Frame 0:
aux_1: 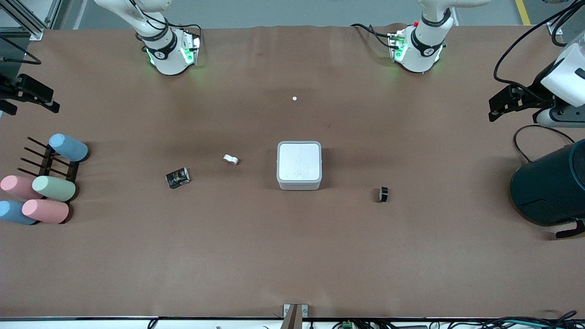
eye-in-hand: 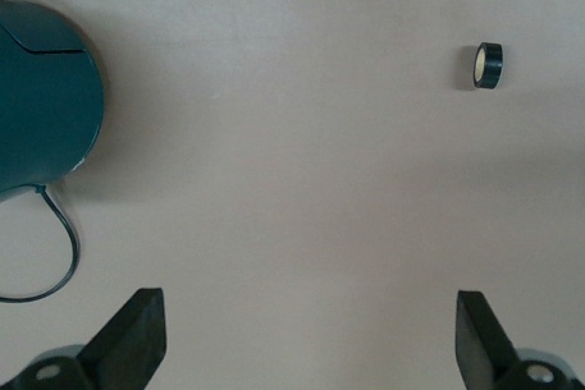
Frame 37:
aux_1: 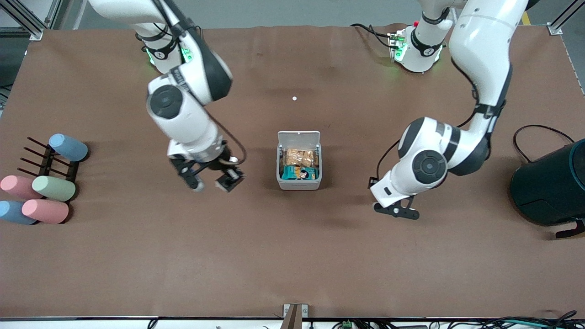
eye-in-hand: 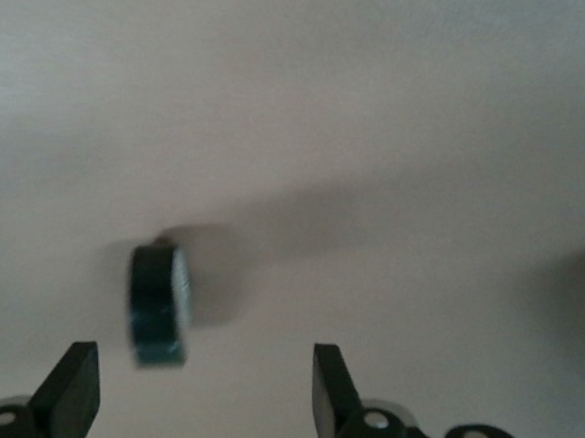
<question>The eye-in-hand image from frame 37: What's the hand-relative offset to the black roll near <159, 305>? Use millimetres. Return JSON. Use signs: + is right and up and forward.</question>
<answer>{"right_mm": -20, "up_mm": 16, "forward_mm": 37}</answer>
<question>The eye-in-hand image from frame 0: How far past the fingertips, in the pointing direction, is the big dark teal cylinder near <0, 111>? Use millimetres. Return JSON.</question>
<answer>{"estimate_mm": 278}</answer>
